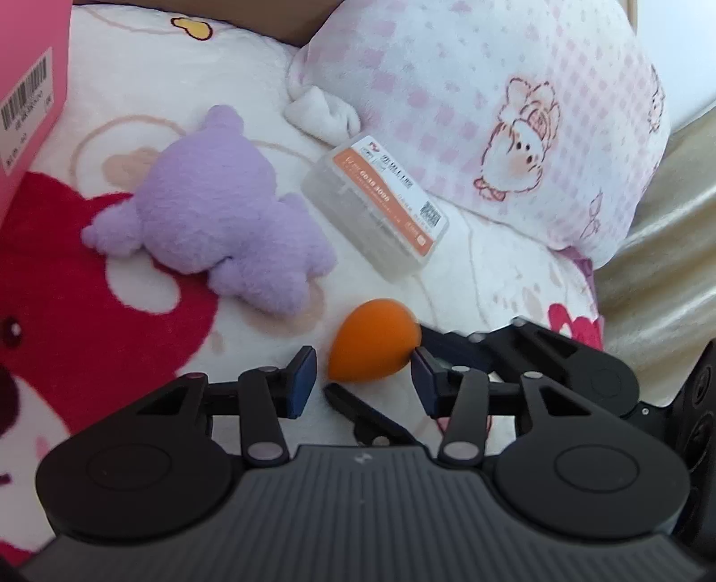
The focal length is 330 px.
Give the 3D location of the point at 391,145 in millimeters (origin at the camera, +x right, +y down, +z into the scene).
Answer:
(20, -87, 204)

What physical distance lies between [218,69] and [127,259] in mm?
140

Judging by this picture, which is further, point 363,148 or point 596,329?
point 596,329

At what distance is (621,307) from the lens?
1.832 feet

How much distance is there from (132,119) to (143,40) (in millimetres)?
77

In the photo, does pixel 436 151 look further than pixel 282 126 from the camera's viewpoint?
Yes

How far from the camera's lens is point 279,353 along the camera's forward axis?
0.14 meters

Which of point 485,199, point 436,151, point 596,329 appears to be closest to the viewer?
point 436,151

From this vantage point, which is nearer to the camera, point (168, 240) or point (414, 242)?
point (168, 240)

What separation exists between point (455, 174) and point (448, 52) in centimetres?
9.4

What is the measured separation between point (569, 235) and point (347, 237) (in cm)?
31.5

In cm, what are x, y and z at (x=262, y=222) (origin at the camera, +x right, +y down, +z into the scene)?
(-3.9, -2.3, 13.0)

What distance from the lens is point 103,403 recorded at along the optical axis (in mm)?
88

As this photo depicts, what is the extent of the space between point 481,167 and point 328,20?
0.17 m

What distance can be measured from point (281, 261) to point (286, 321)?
0.102 ft

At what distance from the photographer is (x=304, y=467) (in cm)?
5.7

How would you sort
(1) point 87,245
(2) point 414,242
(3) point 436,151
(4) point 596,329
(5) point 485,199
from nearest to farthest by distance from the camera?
(1) point 87,245 < (2) point 414,242 < (3) point 436,151 < (5) point 485,199 < (4) point 596,329

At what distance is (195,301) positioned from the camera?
0.414 ft

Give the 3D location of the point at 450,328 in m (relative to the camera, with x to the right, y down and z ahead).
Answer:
(0.057, 0.030, 0.207)

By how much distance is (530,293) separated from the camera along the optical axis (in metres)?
0.29

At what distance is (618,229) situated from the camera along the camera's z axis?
39.6cm

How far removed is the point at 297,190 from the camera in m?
0.18

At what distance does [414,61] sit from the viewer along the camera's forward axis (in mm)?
179
